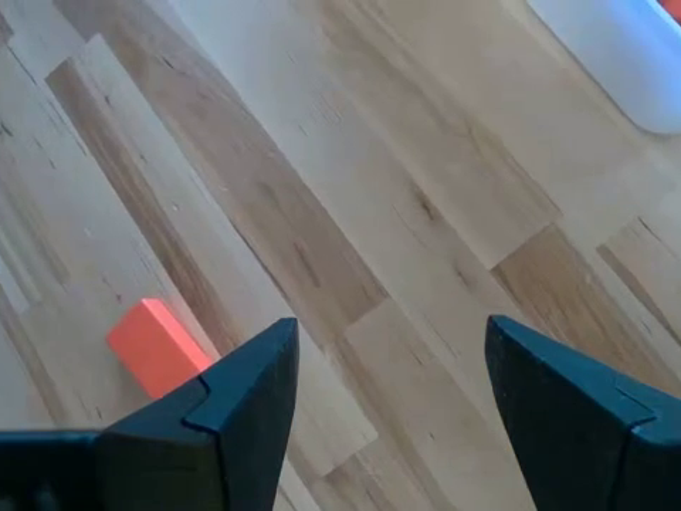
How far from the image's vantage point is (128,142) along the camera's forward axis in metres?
0.265

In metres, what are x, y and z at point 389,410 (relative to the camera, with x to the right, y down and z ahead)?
(0.024, 0.076, 0.223)

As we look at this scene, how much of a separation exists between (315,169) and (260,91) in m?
0.056

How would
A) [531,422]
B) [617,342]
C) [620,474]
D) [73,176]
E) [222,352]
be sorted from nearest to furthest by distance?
[620,474], [531,422], [617,342], [222,352], [73,176]

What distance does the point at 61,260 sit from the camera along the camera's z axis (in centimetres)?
26.4

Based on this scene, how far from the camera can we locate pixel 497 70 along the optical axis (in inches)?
9.15

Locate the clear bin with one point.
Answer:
(629,64)

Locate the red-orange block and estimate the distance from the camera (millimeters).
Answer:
(158, 345), 228 millimeters

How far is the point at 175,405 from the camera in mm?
65

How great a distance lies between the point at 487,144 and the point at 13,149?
0.276 meters

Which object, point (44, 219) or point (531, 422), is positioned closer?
point (531, 422)

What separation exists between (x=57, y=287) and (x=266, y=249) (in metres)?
0.124

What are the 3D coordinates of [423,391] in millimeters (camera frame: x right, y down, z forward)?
(40, 66, 221)

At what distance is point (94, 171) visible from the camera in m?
0.267

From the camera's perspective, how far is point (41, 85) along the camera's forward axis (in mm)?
281

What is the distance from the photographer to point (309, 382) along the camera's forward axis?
231 mm

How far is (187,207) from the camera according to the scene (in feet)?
0.832

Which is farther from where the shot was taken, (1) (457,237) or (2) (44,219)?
(2) (44,219)

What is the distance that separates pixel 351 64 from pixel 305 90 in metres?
0.028
